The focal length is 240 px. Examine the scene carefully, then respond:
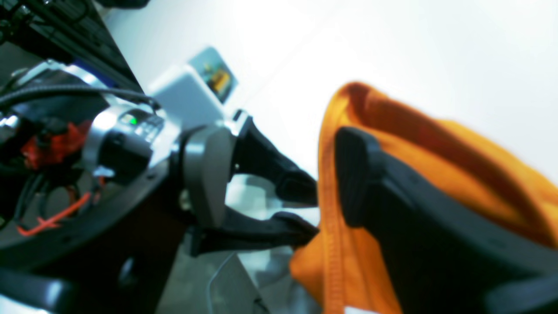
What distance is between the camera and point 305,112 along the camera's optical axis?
24.5 cm

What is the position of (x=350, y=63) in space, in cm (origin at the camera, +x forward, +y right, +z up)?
(24.2, 7.1, 9.5)

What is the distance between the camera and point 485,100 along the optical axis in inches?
6.96

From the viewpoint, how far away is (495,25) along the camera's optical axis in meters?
0.19

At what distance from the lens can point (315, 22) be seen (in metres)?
0.28

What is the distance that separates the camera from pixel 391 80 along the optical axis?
0.709ft

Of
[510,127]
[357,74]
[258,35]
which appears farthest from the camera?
[258,35]

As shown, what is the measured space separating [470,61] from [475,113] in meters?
0.05

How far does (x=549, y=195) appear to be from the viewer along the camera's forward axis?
0.455 feet

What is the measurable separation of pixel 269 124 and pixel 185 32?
29.2 cm

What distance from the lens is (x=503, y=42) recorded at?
0.18 m

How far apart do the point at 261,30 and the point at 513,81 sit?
274 millimetres

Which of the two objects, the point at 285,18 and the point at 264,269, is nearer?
the point at 264,269

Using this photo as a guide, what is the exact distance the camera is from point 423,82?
20.3 centimetres

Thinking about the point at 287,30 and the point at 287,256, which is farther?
the point at 287,30

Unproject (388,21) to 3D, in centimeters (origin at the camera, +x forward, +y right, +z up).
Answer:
(23.9, 10.9, 13.7)

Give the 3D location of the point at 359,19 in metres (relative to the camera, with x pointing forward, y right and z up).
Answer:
(0.257, 0.086, 0.149)

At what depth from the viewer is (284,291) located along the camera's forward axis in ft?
0.64

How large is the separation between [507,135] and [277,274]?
200 millimetres

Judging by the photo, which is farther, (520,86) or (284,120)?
(284,120)

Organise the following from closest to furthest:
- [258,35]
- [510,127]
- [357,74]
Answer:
[510,127]
[357,74]
[258,35]

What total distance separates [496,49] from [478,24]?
0.03 meters

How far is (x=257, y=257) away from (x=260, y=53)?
0.796 feet
